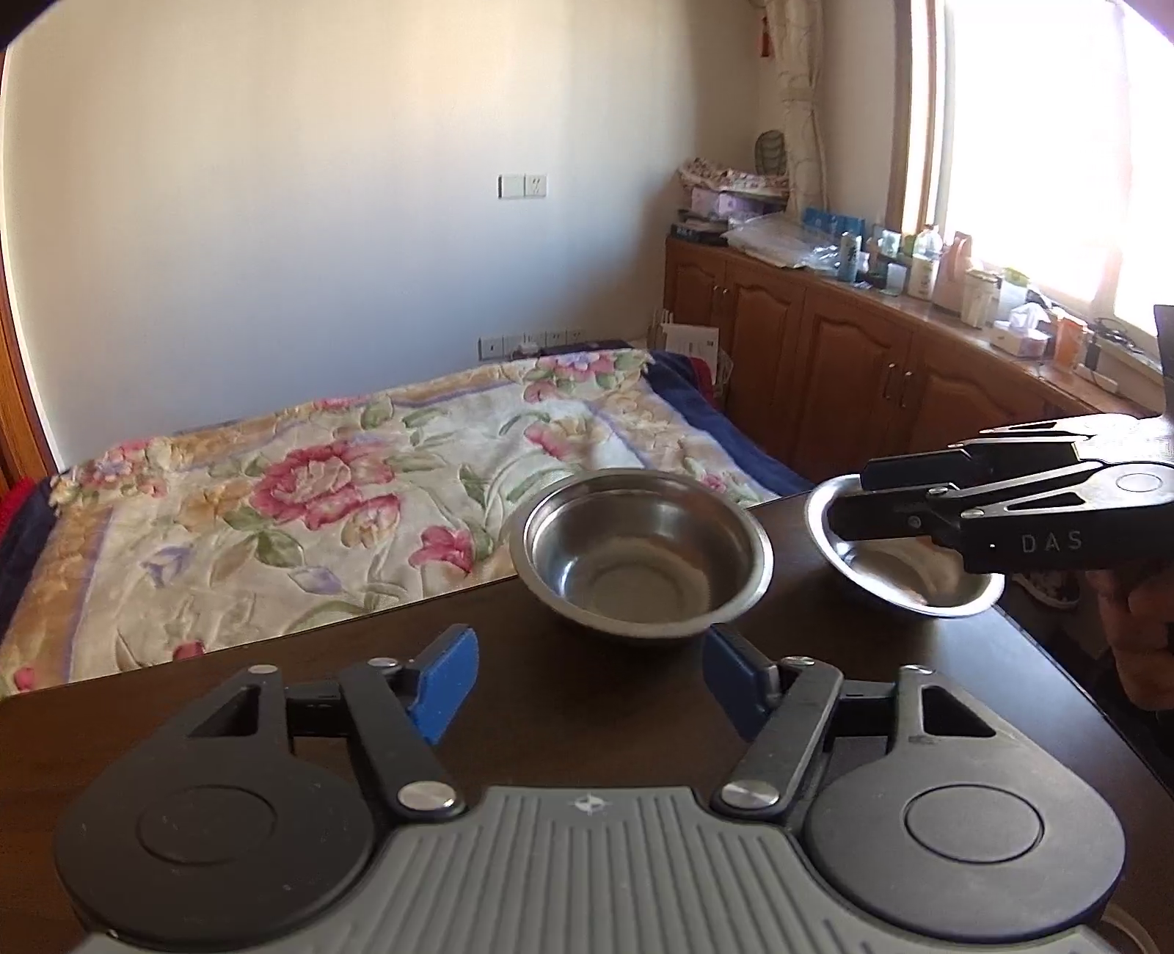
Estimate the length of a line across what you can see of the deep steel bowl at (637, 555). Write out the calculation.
True size ≈ 12.8 cm
Opposite edges: (510, 548), (772, 561)
Size in pixels = √((772 − 510)² + (561 − 548)²) = 262 px
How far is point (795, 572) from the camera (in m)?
0.32
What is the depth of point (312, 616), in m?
0.63
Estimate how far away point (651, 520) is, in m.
0.31
